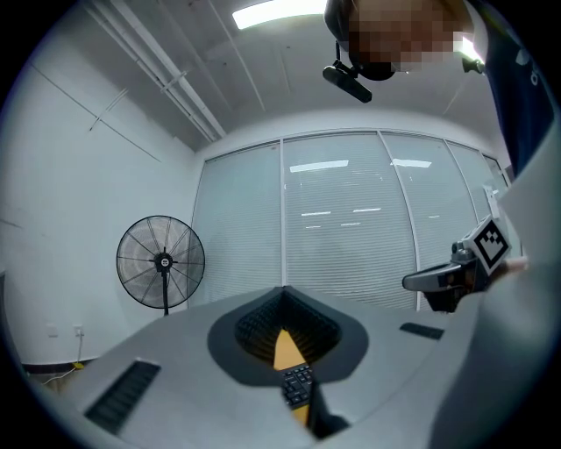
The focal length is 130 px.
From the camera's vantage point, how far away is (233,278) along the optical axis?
1.084m

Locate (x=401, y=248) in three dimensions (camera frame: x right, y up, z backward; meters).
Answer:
(0.927, -0.183, -0.812)

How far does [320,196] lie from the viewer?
1.078 meters

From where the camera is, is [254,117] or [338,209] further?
[254,117]

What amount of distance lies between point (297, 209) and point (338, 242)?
0.428m

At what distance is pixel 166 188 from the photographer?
3.927ft

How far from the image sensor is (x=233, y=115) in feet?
5.671

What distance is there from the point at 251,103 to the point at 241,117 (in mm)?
295

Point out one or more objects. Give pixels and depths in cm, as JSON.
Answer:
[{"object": "standing fan", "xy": [162, 260], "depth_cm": 83.5}]

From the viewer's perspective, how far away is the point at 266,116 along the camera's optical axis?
152.3cm

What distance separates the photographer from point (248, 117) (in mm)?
1611

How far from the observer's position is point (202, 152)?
163.0 centimetres

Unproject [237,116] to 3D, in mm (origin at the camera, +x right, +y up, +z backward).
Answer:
(-687, 1727, -1690)

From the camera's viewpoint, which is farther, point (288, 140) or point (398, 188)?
point (288, 140)

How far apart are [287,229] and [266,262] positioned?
1.050ft

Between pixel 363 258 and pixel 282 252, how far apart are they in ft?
2.043

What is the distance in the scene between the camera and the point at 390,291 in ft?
2.495

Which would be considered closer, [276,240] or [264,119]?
[276,240]
